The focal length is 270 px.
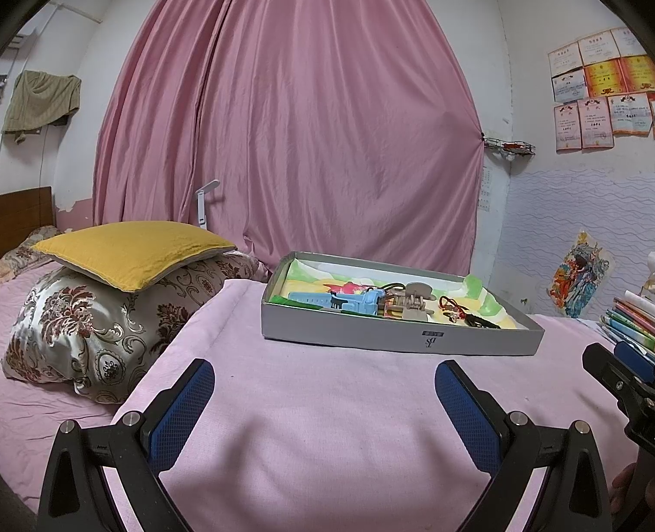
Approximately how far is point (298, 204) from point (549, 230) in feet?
4.40

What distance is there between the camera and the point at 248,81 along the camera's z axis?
3.916ft

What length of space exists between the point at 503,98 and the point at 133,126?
2.39 metres

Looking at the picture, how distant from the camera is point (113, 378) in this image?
32.7cm

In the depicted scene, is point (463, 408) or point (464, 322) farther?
point (464, 322)

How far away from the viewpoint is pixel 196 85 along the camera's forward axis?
1.14 meters

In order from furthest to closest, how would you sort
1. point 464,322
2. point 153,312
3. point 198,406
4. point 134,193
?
point 134,193 → point 153,312 → point 464,322 → point 198,406

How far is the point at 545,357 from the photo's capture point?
253mm

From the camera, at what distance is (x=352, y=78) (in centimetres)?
119.1

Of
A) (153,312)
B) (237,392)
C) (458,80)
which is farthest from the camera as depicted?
(458,80)

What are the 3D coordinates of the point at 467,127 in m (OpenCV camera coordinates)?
(0.797, -0.812, 1.225)

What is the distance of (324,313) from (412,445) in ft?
0.44

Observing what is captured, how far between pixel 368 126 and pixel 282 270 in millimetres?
1196

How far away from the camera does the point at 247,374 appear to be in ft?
0.61

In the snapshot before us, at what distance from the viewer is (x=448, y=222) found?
4.492 ft

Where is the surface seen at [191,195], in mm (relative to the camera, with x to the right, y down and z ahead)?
(-754, -405, 1314)

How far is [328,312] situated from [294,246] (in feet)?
4.03

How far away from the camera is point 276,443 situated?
128 mm

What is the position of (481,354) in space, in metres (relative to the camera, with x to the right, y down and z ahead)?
(0.174, 0.097, 0.252)

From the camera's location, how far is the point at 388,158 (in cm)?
130.6

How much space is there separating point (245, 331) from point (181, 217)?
1.33 m

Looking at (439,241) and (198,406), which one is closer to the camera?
(198,406)

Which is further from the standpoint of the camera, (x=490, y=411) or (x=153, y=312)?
(x=153, y=312)
